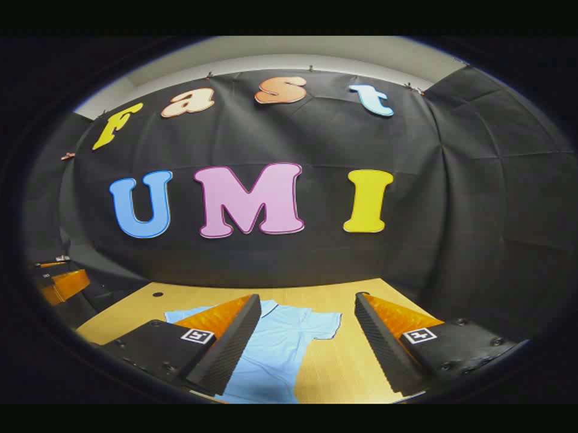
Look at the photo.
Q: Where along the depth axis is the shirt at column 277, row 349, counting from the camera in inches? Just the number.
A: 15.9
Q: Checking: how far is the spot at pixel column 399, row 97 from my camera right now in inches? Just the number.
A: 25.5
Q: Say the depth of the spot at pixel column 204, row 94. In inches, please. Just the number.
A: 24.6
Q: Find the depth of the spot at pixel column 400, row 230. In inches, please. Just the number.
A: 29.3
Q: Give the depth of the spot at pixel column 469, row 260 relative to the camera. In inches, please. Just the number.
A: 23.4
Q: how far away is the spot at pixel column 450, row 247 from the camera in this shot
In inches, please. Just the number.
A: 26.8
Q: Depth to the spot at pixel column 416, row 171, please. In inches, please. Just the number.
A: 27.8
Q: Depth estimate for the spot at pixel column 427, row 288, please. In inches, please. Just the number.
A: 29.8
